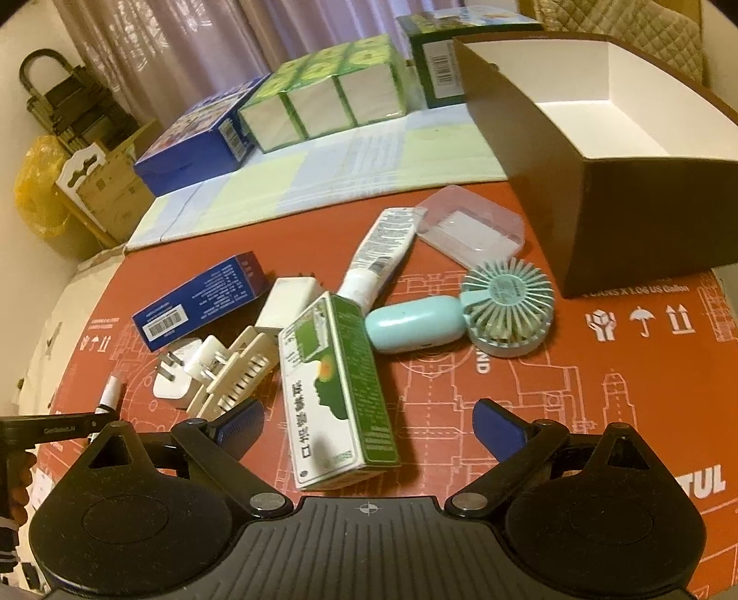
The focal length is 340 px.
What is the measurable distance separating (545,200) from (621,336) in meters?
0.111

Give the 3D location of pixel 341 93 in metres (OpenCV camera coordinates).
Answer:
(-0.037, -0.328, 0.425)

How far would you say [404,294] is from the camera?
0.899ft

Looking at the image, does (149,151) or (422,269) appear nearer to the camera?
(422,269)

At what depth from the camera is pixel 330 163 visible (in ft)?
1.396

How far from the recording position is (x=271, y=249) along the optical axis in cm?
36.2

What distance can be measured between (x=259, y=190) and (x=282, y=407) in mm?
328

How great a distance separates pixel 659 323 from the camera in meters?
0.187

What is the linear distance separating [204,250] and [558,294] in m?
0.405

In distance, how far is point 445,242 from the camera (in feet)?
0.930

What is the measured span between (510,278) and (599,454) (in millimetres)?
161

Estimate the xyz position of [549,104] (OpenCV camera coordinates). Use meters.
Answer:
(0.265, -0.312, 0.378)

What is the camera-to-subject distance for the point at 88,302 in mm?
1038

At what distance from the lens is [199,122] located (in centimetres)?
49.8

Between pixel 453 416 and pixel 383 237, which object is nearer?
pixel 453 416

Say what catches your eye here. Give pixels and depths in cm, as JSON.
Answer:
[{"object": "brown box", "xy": [646, 222], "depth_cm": 15.7}, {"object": "green carton", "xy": [337, 388], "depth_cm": 18.4}, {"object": "fan", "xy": [471, 316], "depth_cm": 20.8}]

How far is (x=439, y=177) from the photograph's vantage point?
0.344 metres

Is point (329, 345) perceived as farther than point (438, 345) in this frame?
No
